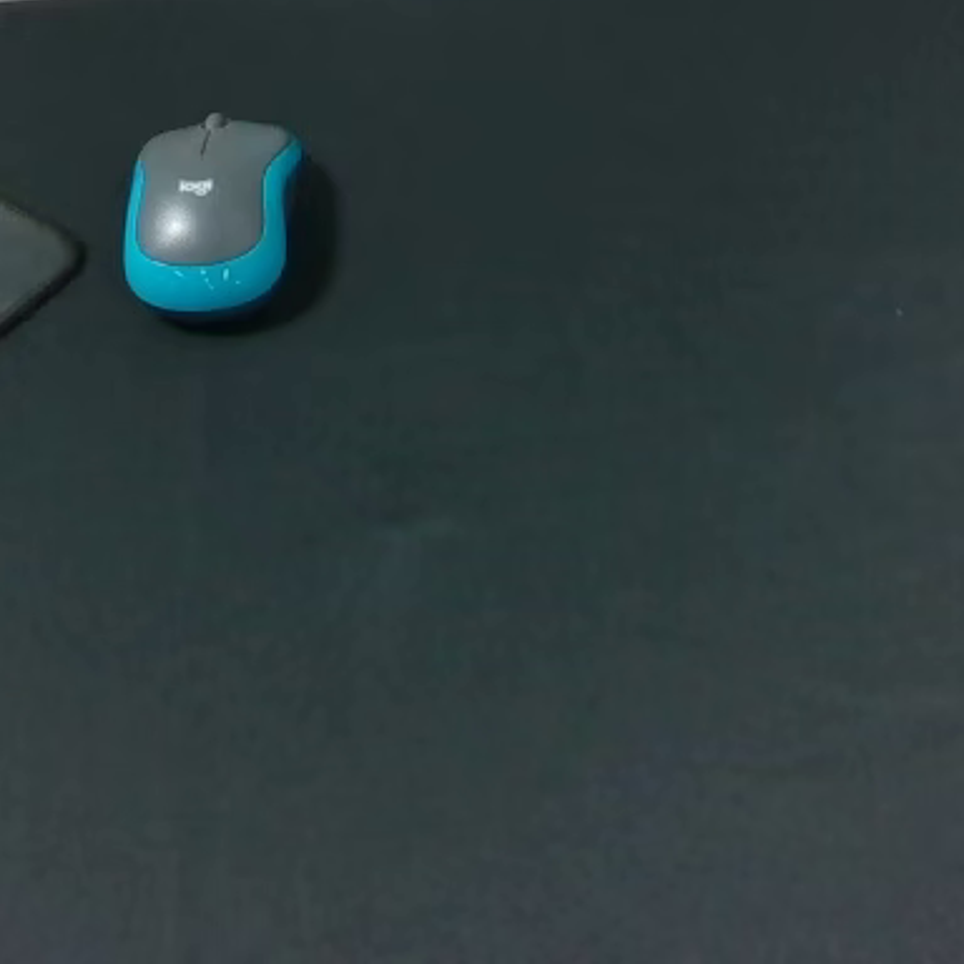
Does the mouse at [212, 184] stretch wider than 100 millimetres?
No.
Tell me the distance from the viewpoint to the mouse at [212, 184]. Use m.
0.502 metres.
